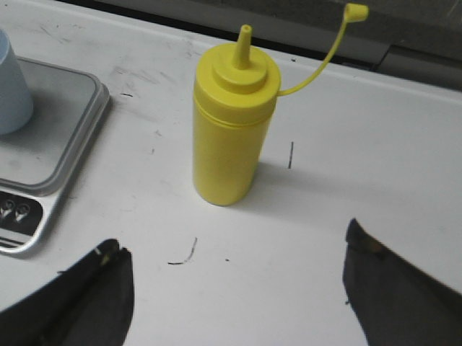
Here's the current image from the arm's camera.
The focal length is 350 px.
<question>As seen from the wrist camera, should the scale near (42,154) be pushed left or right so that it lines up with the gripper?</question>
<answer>right</answer>
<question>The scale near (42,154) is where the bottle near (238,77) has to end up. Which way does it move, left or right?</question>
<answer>left</answer>
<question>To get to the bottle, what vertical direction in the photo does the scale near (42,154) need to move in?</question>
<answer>up</answer>
